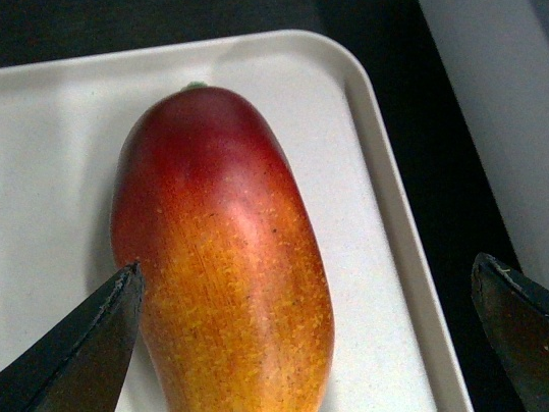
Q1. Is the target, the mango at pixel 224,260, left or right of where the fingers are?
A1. Left.

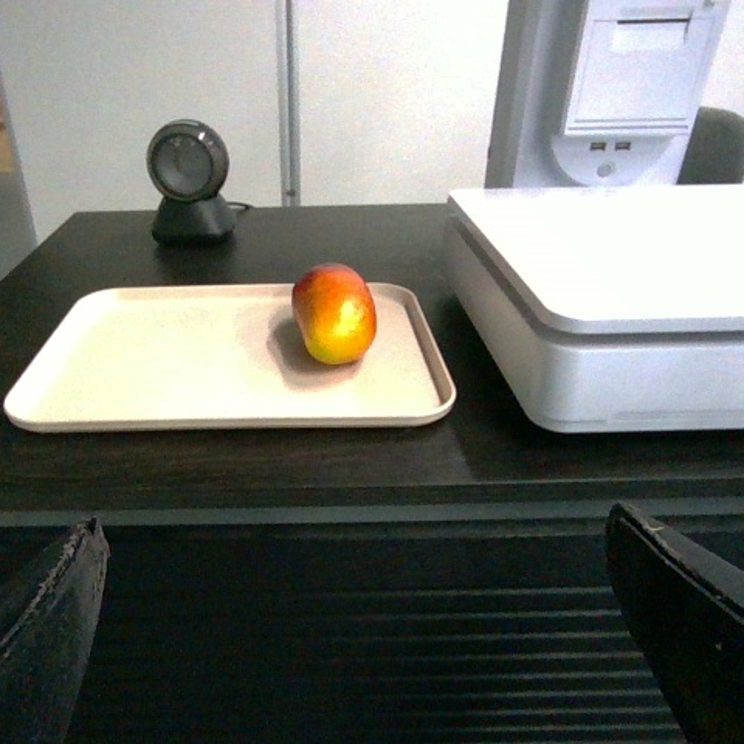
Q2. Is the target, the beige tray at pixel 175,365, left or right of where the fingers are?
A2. Left.

